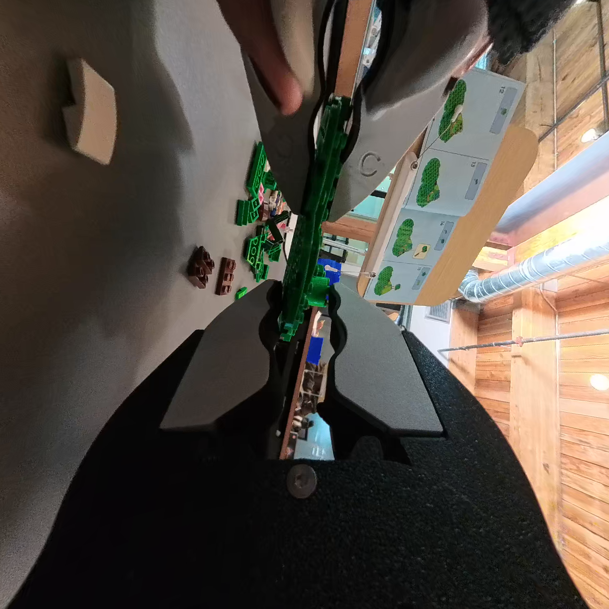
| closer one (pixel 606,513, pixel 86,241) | pixel 86,241 |
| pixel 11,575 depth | 6.6 cm |
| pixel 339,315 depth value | 10.1 cm |
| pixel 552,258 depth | 209.1 cm |
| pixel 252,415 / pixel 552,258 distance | 290.1 cm |
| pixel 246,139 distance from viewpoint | 15.5 cm |
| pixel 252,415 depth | 6.7 cm |
